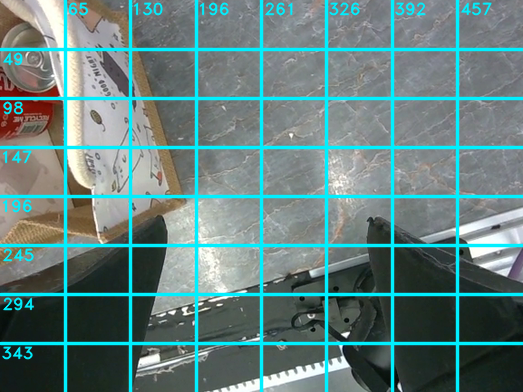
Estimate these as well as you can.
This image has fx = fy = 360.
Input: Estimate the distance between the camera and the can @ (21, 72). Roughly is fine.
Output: 11 inches
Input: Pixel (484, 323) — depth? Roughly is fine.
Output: 3 inches
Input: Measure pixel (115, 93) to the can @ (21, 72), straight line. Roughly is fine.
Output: 3 inches
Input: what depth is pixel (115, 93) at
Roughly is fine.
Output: 12 inches
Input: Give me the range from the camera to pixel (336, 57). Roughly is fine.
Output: 14 inches
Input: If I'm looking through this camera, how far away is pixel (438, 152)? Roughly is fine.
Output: 15 inches
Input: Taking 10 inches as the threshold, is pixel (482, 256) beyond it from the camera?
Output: yep
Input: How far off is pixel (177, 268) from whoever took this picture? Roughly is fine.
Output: 17 inches
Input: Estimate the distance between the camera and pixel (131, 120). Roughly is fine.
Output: 13 inches
